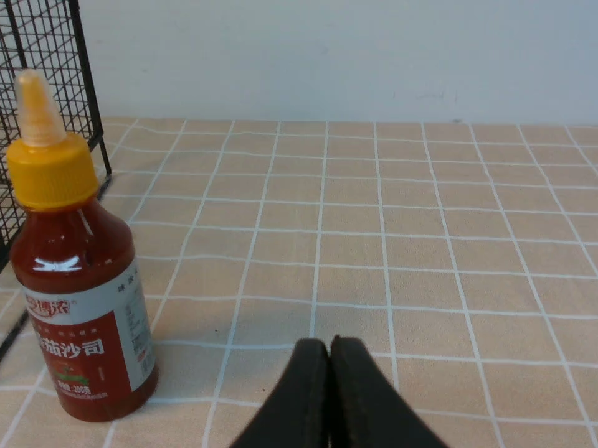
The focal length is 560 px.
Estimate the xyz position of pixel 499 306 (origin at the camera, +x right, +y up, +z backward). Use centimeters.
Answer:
(13.1, -5.4, -36.7)

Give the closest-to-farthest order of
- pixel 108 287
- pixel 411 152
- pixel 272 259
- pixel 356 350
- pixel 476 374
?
pixel 356 350
pixel 108 287
pixel 476 374
pixel 272 259
pixel 411 152

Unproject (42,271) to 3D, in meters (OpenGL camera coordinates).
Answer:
(-0.104, -0.019, -0.232)

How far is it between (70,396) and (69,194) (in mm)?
111

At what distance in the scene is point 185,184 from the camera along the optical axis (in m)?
0.49

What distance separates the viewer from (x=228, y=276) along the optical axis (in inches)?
15.37

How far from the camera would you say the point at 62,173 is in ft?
0.74

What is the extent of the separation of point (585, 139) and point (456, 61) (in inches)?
5.99

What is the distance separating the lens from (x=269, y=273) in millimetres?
394

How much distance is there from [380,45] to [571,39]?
18.0 cm

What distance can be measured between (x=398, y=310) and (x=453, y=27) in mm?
305

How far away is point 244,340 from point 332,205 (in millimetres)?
163

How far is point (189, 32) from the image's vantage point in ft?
1.79

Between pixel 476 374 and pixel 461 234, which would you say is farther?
pixel 461 234

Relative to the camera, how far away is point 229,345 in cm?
33.8

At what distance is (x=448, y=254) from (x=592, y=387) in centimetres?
13.2

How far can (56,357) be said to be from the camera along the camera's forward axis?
26.1 cm

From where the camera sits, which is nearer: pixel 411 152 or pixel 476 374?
pixel 476 374

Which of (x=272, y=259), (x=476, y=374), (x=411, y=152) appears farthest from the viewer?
(x=411, y=152)

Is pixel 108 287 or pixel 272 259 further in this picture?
pixel 272 259

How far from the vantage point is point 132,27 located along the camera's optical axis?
0.55 meters

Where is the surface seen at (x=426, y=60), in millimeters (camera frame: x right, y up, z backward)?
(124, 160, -551)

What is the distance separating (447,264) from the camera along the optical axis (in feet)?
1.32
